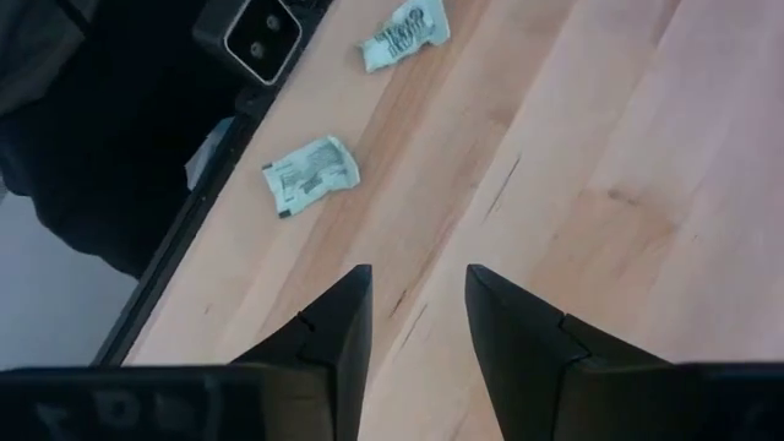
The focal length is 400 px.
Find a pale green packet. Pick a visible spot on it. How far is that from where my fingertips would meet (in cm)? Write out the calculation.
Where the fingertips would meet: at (428, 286), depth ≈ 10.9 cm
Pale green packet: at (316, 170), depth ≈ 22.4 cm
Ahead = object depth - fingertip depth = 22.4 - 10.9 = 11.5 cm
Right of the fingertips ≈ -5.2 cm
Down from the fingertips ≈ -4.5 cm
Total distance = sqrt(ahead^2 + right^2 + down^2) = sqrt(11.5^2 + (-5.2)^2 + (-4.5)^2) = 13.4 cm
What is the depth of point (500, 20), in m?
0.220
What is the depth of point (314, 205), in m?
0.226
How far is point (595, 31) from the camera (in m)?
0.204
